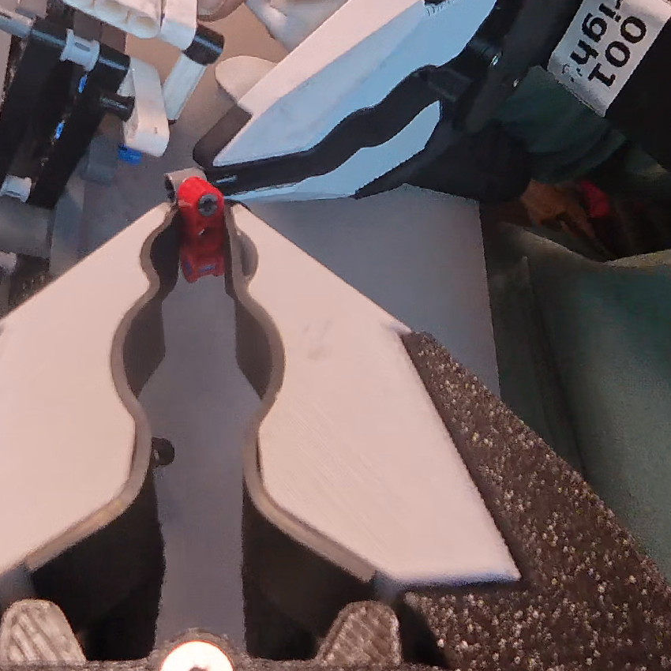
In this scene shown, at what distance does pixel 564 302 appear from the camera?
32.5cm

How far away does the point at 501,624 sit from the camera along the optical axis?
0.221 feet

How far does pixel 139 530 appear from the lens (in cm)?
7.1

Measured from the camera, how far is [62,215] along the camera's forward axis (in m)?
0.169

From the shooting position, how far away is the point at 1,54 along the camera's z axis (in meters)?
0.143

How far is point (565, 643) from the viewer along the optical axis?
0.067m

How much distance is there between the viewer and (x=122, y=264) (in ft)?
0.346

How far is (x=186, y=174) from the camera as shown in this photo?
13.4 cm

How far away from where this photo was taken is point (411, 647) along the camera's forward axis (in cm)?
6.7
